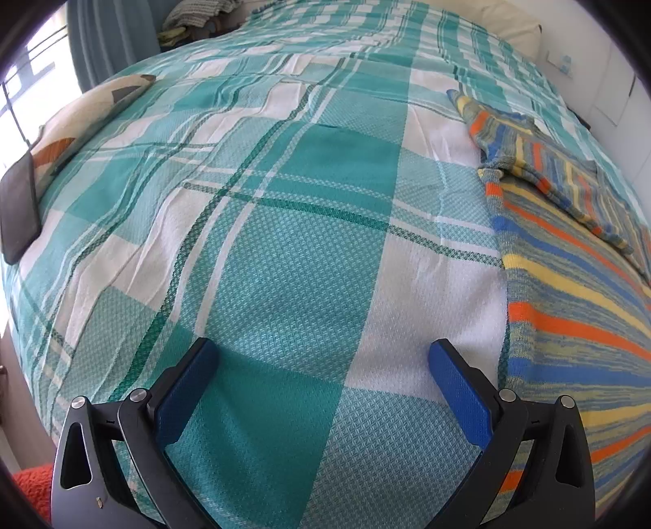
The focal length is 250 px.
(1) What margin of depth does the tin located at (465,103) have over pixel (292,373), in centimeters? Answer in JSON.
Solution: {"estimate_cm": null}
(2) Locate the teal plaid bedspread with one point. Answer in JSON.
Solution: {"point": [293, 227]}
